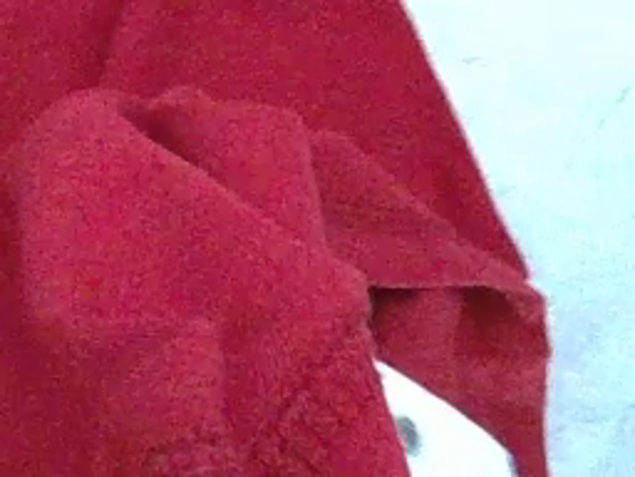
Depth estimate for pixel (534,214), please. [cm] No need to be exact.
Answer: 35 cm
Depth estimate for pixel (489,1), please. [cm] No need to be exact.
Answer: 38 cm
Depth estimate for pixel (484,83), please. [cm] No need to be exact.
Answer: 37 cm
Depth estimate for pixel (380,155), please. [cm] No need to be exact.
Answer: 33 cm
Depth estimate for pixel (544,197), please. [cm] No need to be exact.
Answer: 36 cm
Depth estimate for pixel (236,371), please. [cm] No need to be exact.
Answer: 9 cm
